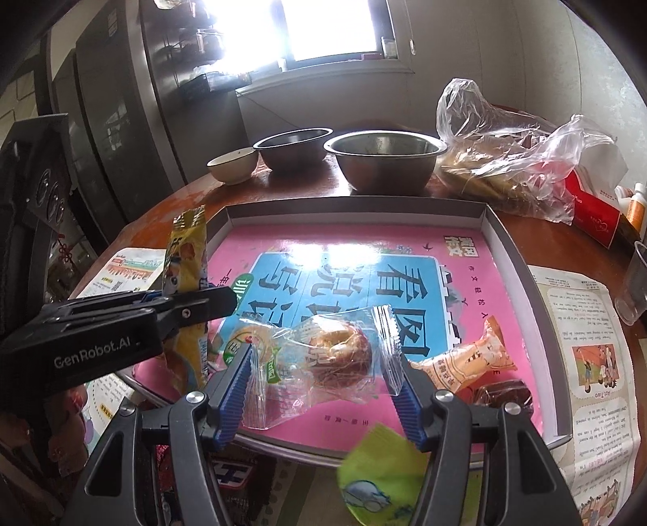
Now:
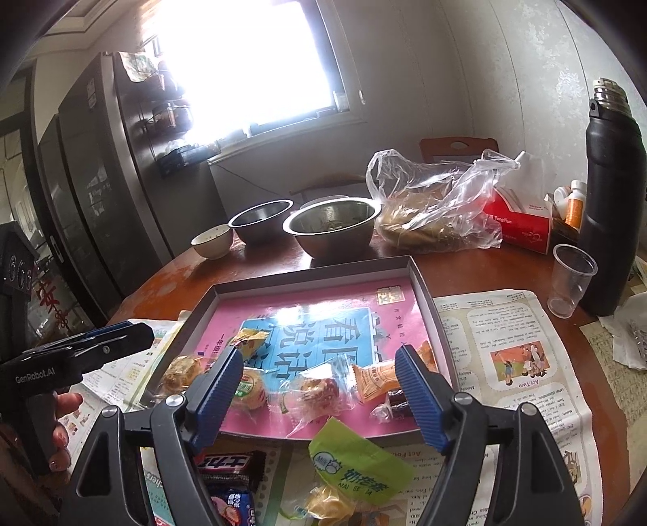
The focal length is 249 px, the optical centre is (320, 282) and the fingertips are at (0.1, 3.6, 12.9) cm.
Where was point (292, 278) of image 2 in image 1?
[329, 206]
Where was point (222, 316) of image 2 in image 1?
[233, 245]
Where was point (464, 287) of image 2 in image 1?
[534, 259]
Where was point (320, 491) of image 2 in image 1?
out of view
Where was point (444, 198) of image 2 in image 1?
[530, 149]
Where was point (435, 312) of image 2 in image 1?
[532, 281]
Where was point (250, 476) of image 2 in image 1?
[249, 498]
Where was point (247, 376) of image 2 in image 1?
[255, 337]
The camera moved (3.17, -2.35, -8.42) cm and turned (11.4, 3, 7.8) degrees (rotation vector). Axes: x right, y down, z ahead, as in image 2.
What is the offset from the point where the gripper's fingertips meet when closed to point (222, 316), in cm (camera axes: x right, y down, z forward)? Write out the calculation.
In image 1: (233, 245)
Lens distortion: small
Without the rotation = (233, 245) rotated by (-11.4, -3, -7.8) degrees = (218, 308)
Disparity in y = 308 - 316 = -8 px, too small to triangulate
Depth ≈ 34.0 cm
Right of the camera ≈ -14.3 cm
Down from the camera ≈ 4.8 cm
From the fingertips = (right, down, depth) - fingertips = (-14.3, 4.8, 34.0) - (0.1, 3.6, 12.9) = (-14.4, 1.2, 21.1) cm
Between the fingers? no
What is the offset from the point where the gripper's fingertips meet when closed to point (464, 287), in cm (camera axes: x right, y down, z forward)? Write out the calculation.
In image 1: (534, 259)
Lens distortion: too large to triangulate
Depth ≈ 29.0 cm
Right of the camera ≈ 19.0 cm
Down from the camera ≈ 0.5 cm
From the fingertips = (right, down, depth) - fingertips = (19.0, 0.5, 29.0) - (0.1, 3.6, 12.9) = (18.9, -3.1, 16.1) cm
Between the fingers? no
